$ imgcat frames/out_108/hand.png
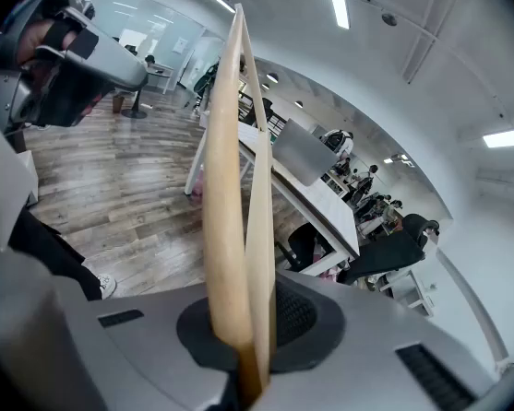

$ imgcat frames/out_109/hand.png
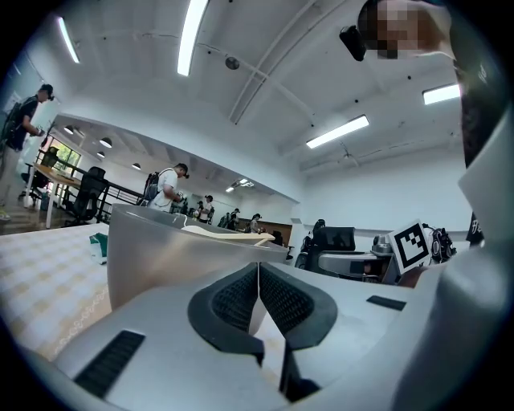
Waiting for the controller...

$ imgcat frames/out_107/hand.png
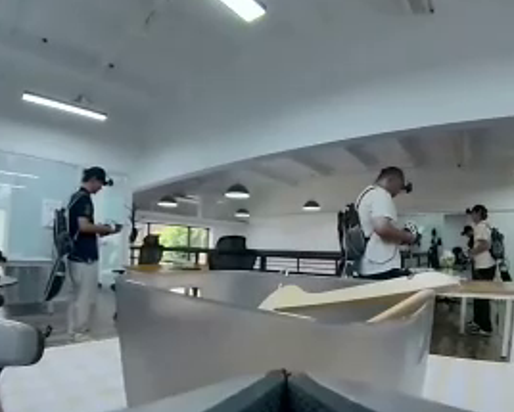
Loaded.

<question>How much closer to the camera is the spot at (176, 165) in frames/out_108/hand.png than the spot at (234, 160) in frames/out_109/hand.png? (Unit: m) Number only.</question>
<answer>1.42</answer>
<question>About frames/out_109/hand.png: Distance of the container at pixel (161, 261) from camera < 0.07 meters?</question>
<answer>no</answer>
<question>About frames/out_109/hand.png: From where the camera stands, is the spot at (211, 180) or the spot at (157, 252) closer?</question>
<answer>spot at (157, 252)</answer>
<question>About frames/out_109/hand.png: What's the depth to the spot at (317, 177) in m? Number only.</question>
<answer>3.89</answer>
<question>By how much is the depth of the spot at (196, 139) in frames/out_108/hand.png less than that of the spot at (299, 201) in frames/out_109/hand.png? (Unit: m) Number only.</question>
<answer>1.74</answer>
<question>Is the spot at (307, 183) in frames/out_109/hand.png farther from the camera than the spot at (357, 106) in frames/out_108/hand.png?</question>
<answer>yes</answer>
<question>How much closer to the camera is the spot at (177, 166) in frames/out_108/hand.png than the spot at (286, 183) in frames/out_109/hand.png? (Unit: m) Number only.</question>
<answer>2.18</answer>
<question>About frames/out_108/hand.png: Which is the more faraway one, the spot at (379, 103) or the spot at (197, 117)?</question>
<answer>spot at (197, 117)</answer>
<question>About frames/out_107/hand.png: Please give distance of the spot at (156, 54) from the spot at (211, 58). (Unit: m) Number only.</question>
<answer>0.85</answer>
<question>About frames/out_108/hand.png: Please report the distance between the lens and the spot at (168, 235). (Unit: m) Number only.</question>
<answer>1.03</answer>
